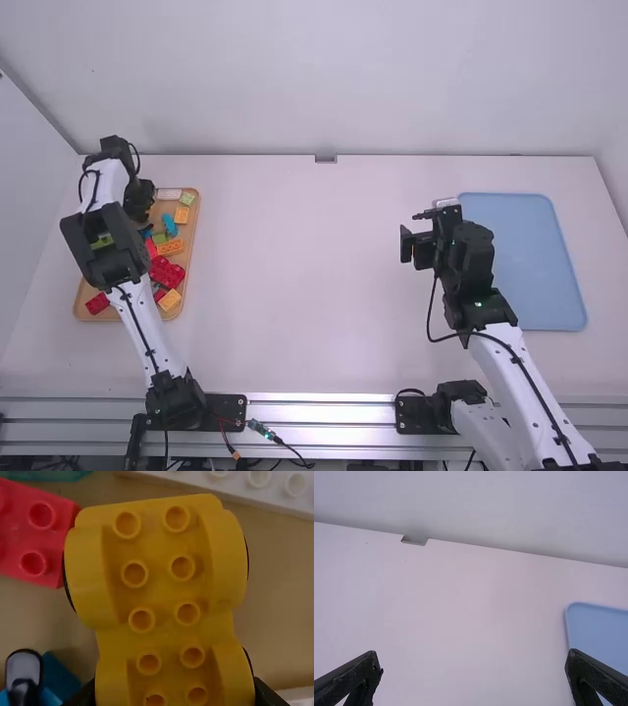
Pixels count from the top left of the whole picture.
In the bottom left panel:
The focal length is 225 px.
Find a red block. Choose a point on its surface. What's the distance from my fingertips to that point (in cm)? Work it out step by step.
Where the fingertips would meet: at (169, 691), depth ≈ 9.5 cm
Red block: at (49, 542), depth ≈ 7.7 cm
Ahead = object depth - fingertip depth = 7.7 - 9.5 = -1.8 cm
Right of the fingertips ≈ -4.2 cm
Down from the fingertips ≈ -5.8 cm
Straight-line distance = √(ahead² + right² + down²) = √((-1.8)² + (-4.2)² + (-5.8)²) = 7.4 cm
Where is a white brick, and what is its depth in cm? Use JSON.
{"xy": [279, 493], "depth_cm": 9.3}
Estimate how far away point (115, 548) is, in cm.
7.1
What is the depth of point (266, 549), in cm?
10.6
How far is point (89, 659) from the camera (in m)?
0.110
